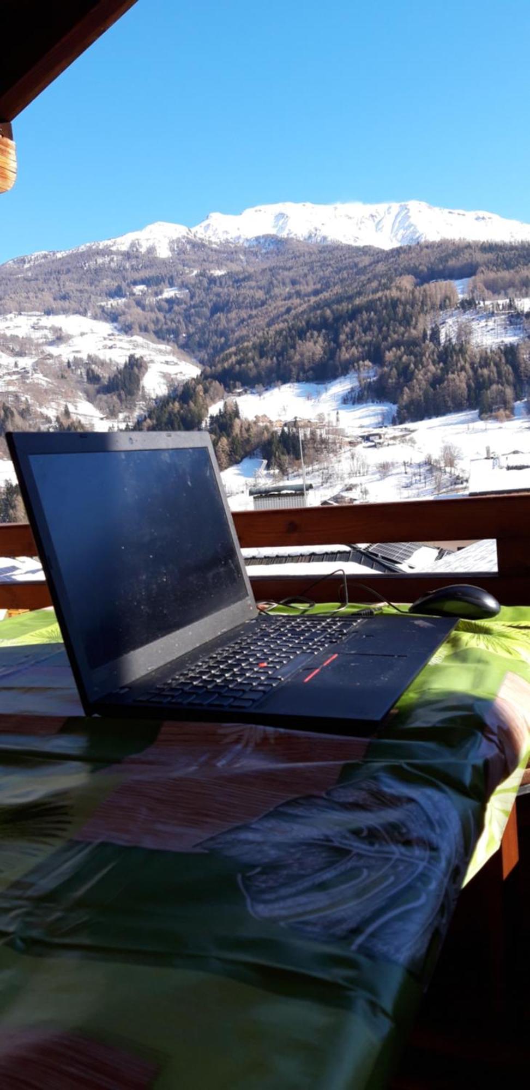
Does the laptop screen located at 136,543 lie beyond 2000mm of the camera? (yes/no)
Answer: No
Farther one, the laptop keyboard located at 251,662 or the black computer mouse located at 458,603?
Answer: black computer mouse
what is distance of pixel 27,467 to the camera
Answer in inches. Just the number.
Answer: 32
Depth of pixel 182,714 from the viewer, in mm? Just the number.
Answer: 810
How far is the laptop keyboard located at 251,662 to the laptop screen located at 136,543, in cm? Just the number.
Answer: 15
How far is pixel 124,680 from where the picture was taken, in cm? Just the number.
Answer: 86
